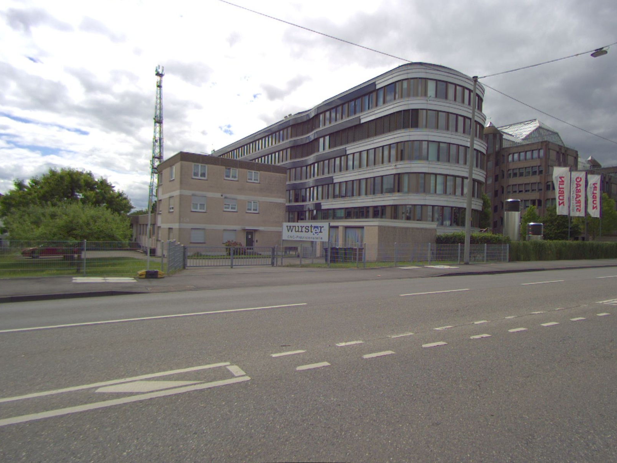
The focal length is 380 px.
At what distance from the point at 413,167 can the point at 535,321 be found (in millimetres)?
37545

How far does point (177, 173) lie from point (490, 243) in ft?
85.8

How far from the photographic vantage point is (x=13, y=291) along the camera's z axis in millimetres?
8735

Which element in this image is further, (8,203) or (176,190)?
(176,190)

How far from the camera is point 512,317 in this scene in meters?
7.04

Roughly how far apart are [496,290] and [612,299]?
2.64m

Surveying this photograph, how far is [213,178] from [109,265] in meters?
18.8

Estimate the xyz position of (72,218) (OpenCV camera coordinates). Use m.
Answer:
(-10.22, -0.54, 16.51)

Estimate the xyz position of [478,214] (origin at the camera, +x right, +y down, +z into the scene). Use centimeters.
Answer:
(2595, -244, 5790)

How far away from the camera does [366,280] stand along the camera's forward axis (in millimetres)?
12949

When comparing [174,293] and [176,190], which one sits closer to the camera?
[174,293]

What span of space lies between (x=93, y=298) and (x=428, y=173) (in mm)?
40178

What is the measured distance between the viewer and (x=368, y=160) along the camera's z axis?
48177 millimetres

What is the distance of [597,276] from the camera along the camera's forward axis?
51.8 ft

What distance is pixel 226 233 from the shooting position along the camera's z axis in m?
37.0

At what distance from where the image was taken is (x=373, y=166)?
46.4 metres

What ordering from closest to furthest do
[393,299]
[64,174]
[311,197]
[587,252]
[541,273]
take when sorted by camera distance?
[393,299] → [541,273] → [64,174] → [587,252] → [311,197]

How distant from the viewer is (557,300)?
9163 millimetres

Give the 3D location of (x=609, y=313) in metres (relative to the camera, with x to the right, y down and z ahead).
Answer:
(6.07, 1.58, 7.63)

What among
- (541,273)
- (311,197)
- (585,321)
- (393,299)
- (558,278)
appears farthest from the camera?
(311,197)

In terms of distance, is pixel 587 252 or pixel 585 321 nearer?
pixel 585 321

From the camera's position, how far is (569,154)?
3015 inches

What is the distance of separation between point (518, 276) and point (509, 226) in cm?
2191
